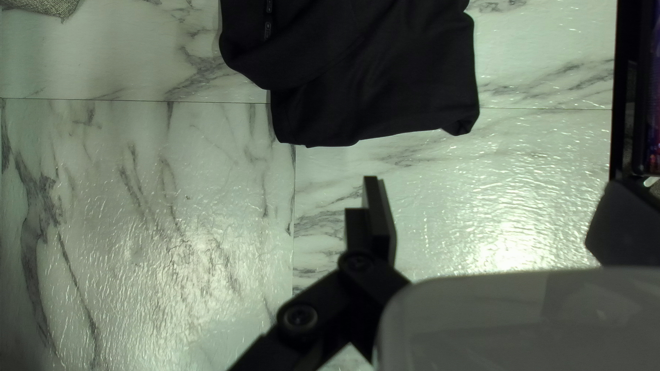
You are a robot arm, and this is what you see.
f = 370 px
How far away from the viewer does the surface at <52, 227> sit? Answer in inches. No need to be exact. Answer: 15 inches or so.
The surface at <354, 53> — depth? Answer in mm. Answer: Approximately 355 millimeters.
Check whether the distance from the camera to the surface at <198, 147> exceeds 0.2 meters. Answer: Yes.
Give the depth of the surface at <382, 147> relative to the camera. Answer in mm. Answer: It's 373 millimeters away.
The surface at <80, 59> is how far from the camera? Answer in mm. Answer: Close to 379 millimeters.
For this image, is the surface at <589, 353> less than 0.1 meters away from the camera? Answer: Yes.
